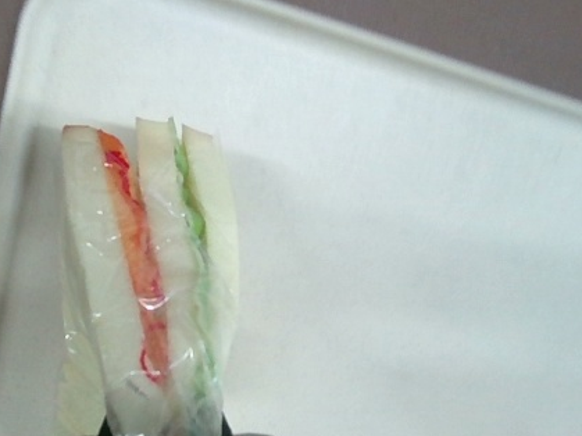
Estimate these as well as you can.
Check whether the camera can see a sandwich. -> Yes
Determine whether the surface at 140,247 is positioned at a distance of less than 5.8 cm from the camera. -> No
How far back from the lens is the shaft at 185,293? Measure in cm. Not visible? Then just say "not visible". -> not visible
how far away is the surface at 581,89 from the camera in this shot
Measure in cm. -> Approx. 26.3 cm
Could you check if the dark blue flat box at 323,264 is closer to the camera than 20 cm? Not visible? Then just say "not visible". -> not visible
